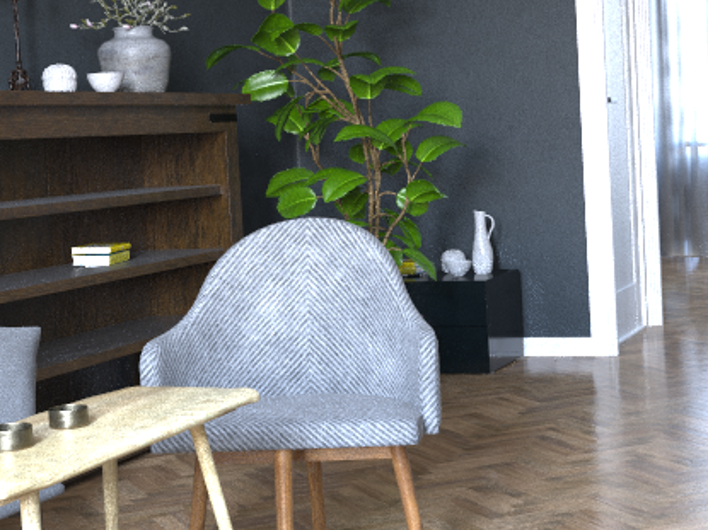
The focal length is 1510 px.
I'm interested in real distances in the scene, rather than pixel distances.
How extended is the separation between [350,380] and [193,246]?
2.20m

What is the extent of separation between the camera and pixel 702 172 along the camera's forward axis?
424 inches

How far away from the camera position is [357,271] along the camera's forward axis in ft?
11.5

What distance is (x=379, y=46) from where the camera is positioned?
22.1 feet

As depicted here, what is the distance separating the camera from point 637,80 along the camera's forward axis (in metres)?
7.18

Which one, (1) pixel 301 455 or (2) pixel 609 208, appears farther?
(2) pixel 609 208

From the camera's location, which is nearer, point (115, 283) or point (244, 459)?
point (244, 459)

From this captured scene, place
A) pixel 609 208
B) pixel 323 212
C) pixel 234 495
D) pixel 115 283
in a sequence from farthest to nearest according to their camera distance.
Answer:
pixel 323 212 → pixel 609 208 → pixel 115 283 → pixel 234 495

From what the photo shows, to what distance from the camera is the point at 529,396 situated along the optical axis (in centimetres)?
560

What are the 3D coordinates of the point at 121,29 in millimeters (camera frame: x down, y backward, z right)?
(-796, -5170, -779)

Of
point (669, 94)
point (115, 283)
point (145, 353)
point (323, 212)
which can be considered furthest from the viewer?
point (669, 94)

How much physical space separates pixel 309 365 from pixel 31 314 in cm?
176

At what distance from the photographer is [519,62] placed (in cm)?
650

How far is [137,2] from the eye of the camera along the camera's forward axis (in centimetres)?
573

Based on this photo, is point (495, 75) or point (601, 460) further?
point (495, 75)

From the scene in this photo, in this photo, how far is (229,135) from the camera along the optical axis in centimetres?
548

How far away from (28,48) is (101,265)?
0.76 meters

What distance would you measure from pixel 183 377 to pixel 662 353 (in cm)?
344

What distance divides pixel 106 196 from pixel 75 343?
0.51m

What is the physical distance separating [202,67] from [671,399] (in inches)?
91.3

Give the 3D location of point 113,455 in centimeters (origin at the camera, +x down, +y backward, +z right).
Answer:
(29, -234, -36)

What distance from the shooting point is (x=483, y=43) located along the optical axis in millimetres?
6550

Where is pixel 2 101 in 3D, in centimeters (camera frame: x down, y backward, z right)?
(-45, -421, -95)
